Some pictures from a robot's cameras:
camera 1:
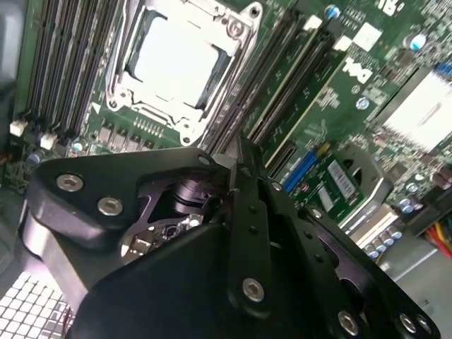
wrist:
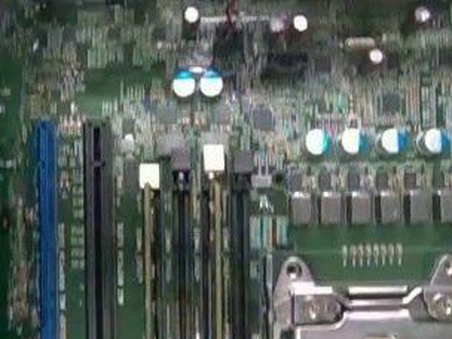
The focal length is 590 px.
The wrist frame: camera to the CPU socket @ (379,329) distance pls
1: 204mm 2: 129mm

1

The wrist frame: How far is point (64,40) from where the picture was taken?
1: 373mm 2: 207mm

2

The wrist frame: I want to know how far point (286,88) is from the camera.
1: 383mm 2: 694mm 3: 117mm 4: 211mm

4

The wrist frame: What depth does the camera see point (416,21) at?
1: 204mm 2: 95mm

1

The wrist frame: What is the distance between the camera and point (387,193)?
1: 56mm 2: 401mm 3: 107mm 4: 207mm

4

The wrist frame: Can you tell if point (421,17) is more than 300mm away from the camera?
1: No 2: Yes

1

